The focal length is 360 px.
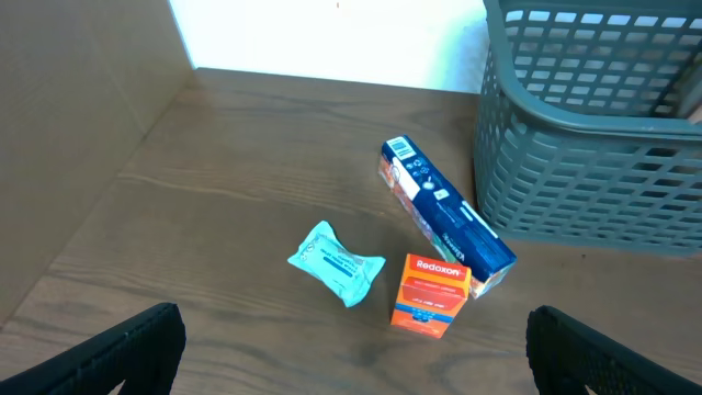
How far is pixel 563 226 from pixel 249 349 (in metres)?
0.463

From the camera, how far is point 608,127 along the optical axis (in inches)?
11.85

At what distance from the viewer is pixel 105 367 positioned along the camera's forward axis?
0.223 ft

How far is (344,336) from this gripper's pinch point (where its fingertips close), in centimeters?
40.7

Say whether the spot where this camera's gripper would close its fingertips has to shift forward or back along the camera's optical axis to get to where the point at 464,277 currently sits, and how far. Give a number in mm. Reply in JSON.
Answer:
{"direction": "forward", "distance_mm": 271}

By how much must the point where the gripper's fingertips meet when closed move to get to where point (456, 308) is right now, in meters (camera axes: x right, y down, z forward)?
(0.111, 0.085, 0.285)

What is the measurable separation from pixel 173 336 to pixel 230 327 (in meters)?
0.432

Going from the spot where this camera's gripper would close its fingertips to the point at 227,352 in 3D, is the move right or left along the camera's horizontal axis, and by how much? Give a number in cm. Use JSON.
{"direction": "left", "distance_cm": 16.4}

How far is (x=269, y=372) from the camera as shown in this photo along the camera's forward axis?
0.449 metres

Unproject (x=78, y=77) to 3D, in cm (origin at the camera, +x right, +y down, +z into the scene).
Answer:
(-42.6, -18.6, 54.6)

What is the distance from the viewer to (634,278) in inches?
20.21

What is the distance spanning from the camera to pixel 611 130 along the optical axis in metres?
0.301

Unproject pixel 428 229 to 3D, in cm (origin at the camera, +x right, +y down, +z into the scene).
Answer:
(11.3, 4.9, 53.7)

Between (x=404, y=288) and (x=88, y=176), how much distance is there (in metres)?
0.556

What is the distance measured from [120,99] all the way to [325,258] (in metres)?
0.478

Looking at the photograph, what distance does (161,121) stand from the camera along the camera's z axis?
2.410ft

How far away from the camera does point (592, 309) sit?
1.599 feet

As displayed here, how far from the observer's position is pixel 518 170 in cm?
41.4

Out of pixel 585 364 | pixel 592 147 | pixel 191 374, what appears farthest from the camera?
pixel 191 374

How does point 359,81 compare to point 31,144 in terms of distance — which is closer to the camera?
point 31,144

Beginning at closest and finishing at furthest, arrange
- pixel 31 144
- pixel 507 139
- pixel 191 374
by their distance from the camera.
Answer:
pixel 507 139 → pixel 191 374 → pixel 31 144

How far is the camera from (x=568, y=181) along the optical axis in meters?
0.405

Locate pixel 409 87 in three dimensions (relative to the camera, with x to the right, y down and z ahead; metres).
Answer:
(0.124, -0.243, 0.784)

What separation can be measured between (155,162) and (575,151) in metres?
0.671

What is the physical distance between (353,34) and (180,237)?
0.501 meters

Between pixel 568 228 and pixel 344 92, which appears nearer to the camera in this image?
pixel 568 228

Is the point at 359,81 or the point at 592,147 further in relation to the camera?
the point at 359,81
